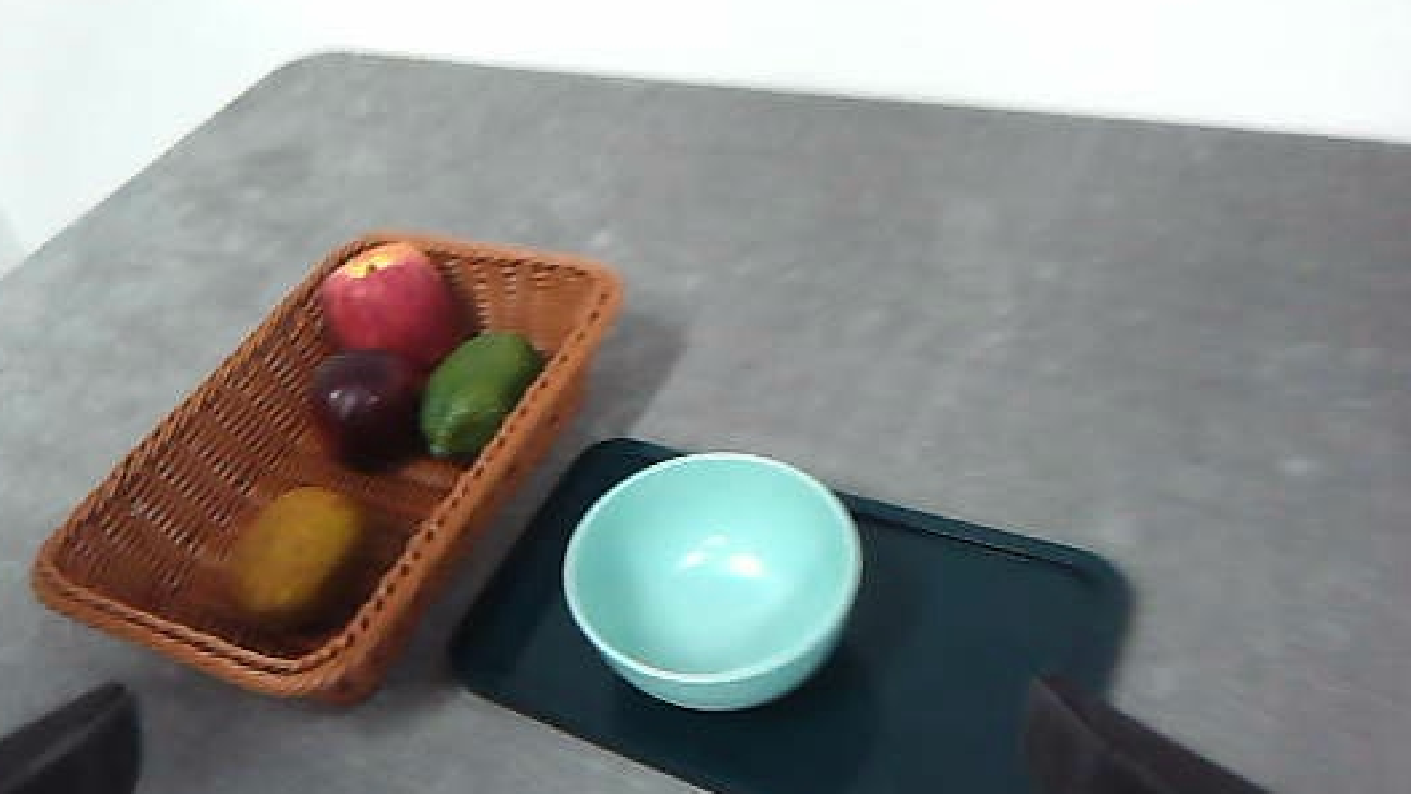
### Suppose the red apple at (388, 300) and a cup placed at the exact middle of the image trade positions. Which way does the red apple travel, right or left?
Right.

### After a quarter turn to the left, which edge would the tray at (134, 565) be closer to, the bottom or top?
Bottom.

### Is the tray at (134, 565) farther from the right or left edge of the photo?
Right.

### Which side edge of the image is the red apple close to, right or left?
Left.

